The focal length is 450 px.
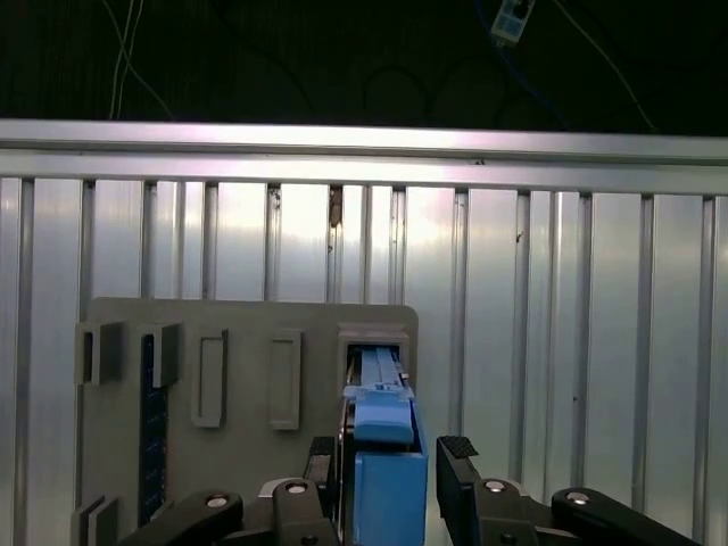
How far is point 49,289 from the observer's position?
0.289 meters

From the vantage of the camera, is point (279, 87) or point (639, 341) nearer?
point (639, 341)

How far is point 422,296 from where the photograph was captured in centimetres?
28.9

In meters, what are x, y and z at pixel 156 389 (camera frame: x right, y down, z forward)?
(-0.122, 0.066, 0.268)

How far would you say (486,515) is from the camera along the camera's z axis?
0.099 meters

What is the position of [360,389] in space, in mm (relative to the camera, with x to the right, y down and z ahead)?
(0, 37, 150)

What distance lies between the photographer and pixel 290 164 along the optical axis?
28.9 centimetres

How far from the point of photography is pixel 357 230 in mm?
289

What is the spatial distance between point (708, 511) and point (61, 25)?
152.3cm

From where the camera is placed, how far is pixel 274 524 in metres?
0.101

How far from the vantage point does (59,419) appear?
28.9cm

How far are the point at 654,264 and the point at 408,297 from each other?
16.0 centimetres

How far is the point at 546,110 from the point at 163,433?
1143 millimetres

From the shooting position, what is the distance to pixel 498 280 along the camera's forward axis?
0.950 ft

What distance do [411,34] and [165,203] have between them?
40.34 inches

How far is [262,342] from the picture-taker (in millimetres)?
278

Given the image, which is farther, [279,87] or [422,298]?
[279,87]

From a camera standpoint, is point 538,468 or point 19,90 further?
point 19,90

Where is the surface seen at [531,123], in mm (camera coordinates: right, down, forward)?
(424, -385, 1117)

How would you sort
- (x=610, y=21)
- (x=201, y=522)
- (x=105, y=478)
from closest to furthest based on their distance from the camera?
(x=201, y=522) → (x=105, y=478) → (x=610, y=21)

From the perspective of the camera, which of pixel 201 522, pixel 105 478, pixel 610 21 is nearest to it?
pixel 201 522

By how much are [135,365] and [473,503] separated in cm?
23.9

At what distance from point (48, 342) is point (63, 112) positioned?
1.112 m
